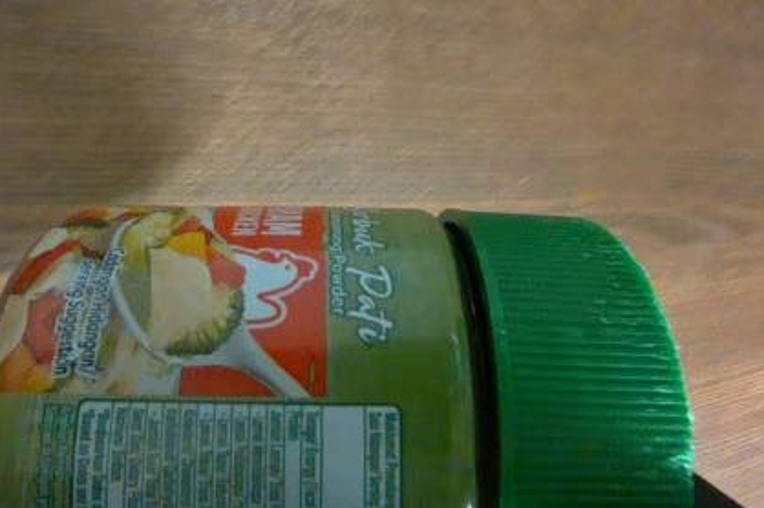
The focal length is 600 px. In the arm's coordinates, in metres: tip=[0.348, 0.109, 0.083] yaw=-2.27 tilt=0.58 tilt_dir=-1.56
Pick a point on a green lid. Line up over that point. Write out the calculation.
Green lid: pixel (593, 413)
Going straight down, the gripper lands at: (307, 457)
Gap right in the picture: about 0.018 m
Gap up in the picture: about 0.017 m
Picture right, in the arm's axes = (cos(yaw), sin(yaw)) = (cos(-2.27), sin(-2.27)) = (-0.644, -0.765)
Picture up, in the arm's axes = (-sin(yaw), cos(yaw)) = (0.765, -0.644)
Move = gap right * picture right + gap up * picture up = 0.018 * (-0.644, -0.765) + 0.017 * (0.765, -0.644) = (0.001, -0.025) m
Goal = tip + move = (0.348, 0.109) + (0.001, -0.025) = (0.349, 0.084) m
Distance to move = sqrt(0.001^2 + (-0.025)^2) = 0.025 m
Lined up before moving (within 0.02 m)? 0.025 >= 0.02, so no
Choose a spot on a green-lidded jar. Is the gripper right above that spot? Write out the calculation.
Green-lidded jar: pixel (307, 388)
Going straight down, the gripper lands at: (307, 457)
Gap right in the picture: about -0.012 m
Gap up in the picture: about 0.020 m
Picture right, in the arm's axes = (cos(yaw), sin(yaw)) = (cos(-2.27), sin(-2.27)) = (-0.644, -0.765)
Picture up, in the arm's axes = (-sin(yaw), cos(yaw)) = (0.765, -0.644)
Move = gap right * picture right + gap up * picture up = -0.012 * (-0.644, -0.765) + 0.020 * (0.765, -0.644) = (0.023, -0.004) m
Goal = tip + move = (0.348, 0.109) + (0.023, -0.004) = (0.371, 0.105) m
Distance to move = sqrt(0.023^2 + (-0.004)^2) = 0.023 m
Lined up (within 0.02 m)? 0.023 >= 0.02, so no
